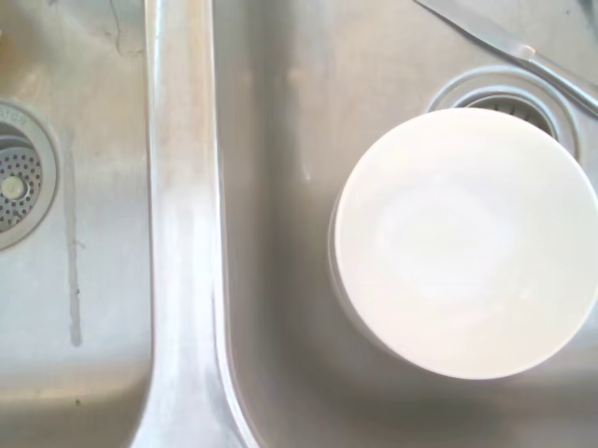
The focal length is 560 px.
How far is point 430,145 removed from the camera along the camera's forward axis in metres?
0.30

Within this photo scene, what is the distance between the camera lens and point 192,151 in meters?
0.24

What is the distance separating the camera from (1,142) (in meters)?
0.46

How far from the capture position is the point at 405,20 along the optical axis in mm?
444

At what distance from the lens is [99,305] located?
1.438 ft

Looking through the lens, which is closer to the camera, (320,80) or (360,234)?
(360,234)

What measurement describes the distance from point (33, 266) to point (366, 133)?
28.1 centimetres

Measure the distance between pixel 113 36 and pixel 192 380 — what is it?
1.080 ft

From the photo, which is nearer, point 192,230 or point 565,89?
point 192,230

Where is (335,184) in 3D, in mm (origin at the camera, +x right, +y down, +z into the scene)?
(23, -34, 436)

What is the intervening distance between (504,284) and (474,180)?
58 mm

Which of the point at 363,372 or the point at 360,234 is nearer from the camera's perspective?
the point at 360,234

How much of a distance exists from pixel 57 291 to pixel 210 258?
0.26m

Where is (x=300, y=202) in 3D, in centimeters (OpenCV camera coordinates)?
(-0.5, -2.0, 43.3)

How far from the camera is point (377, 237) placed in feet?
1.00

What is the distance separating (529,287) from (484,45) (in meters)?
0.22

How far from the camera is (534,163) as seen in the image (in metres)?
0.30

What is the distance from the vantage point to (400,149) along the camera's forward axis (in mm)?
302

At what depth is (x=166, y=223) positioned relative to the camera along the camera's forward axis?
0.23m

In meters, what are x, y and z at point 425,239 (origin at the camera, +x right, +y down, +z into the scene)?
(0.065, 0.007, 0.308)

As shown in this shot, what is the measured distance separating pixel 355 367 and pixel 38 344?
24.5cm
